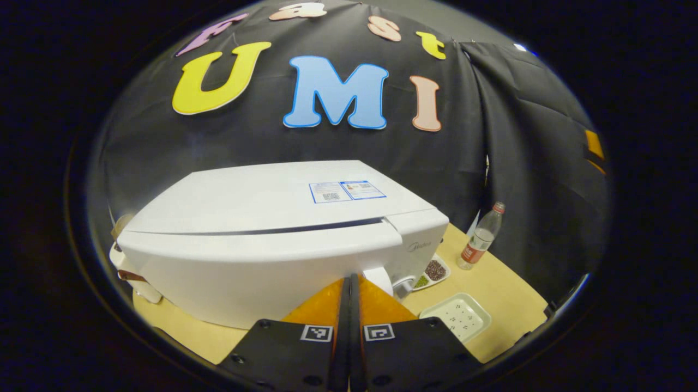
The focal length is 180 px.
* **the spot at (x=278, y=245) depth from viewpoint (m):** 0.118
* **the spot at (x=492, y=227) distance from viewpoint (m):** 0.317
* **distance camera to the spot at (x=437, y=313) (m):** 0.279
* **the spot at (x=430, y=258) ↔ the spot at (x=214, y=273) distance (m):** 0.243
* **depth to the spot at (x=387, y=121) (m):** 0.561
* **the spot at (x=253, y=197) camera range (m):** 0.187
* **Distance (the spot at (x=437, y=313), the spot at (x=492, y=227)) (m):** 0.270
